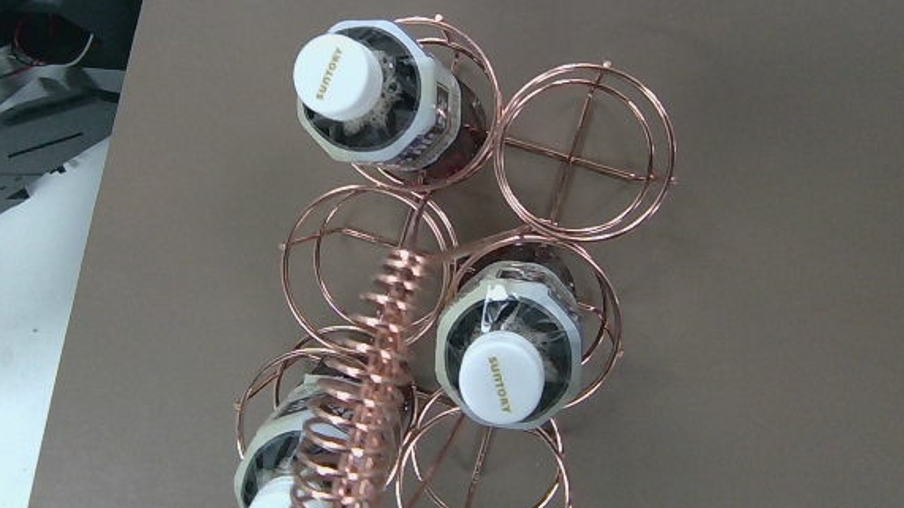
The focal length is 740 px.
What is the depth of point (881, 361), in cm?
45.2
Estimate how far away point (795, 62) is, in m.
0.459
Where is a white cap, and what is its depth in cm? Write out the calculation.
Location: (338, 73)
Endpoints: (298, 55), (379, 101)
Apparent size = √((379 - 298)² + (101 - 55)²) = 93 px
Real size ≈ 3.8 cm
Depth = focal length × real size / apparent size = 740 × 3.8 / 93 = 30.2 cm
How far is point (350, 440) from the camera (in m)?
0.335
